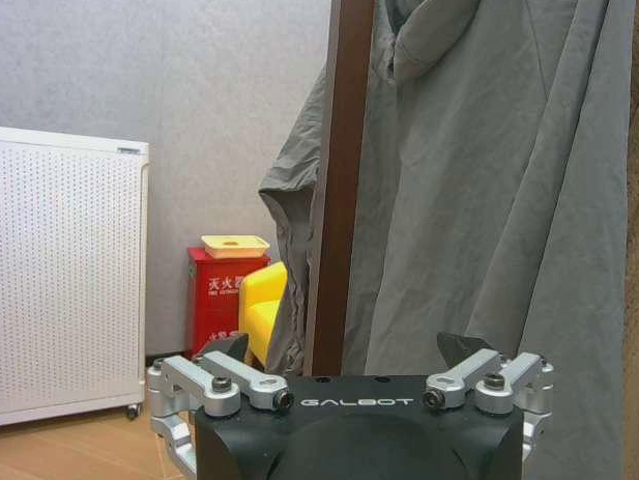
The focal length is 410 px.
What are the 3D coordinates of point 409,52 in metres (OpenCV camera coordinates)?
(0.082, -0.169, 0.370)

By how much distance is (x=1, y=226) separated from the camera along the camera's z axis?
1290mm

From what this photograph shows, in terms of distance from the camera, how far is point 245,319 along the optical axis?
6.190 ft

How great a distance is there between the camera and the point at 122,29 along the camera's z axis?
5.514ft

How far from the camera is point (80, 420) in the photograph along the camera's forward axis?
1528 mm

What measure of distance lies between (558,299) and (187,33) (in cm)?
195.5

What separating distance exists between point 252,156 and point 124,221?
76.4 cm

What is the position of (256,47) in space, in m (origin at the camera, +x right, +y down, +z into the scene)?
(-0.297, -0.909, 1.941)

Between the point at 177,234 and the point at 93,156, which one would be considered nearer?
the point at 93,156

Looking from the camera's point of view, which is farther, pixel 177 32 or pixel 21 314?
pixel 177 32

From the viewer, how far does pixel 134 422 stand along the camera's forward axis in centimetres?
155.2

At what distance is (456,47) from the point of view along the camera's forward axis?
1.147 ft

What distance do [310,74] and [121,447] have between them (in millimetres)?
1804

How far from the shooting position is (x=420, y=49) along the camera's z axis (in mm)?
364

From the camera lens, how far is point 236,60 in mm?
1913

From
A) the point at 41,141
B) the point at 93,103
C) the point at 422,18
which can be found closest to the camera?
the point at 422,18

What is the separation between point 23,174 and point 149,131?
60.8cm
